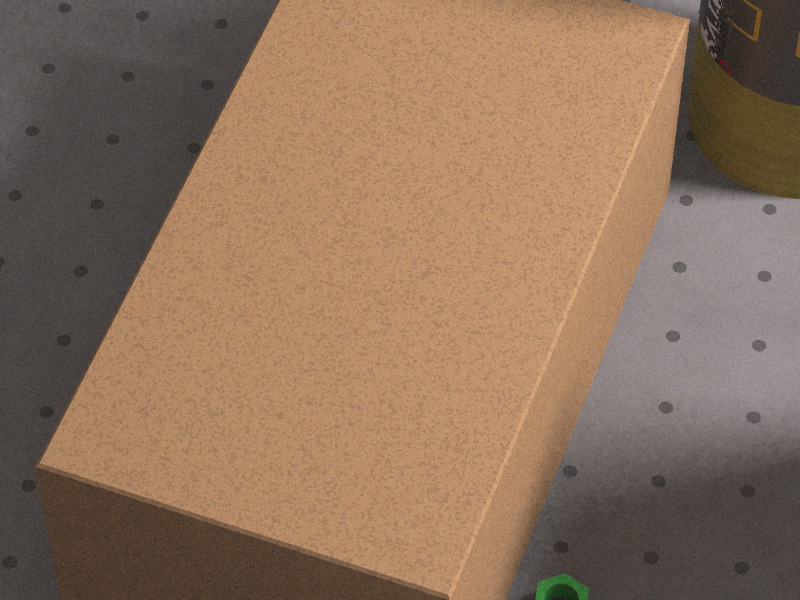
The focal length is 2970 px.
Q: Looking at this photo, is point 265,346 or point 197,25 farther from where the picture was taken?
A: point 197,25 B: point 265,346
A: A: point 197,25
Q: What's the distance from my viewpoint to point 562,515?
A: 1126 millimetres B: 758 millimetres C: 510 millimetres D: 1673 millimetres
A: B: 758 millimetres
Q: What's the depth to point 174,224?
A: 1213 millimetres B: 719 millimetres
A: B: 719 millimetres
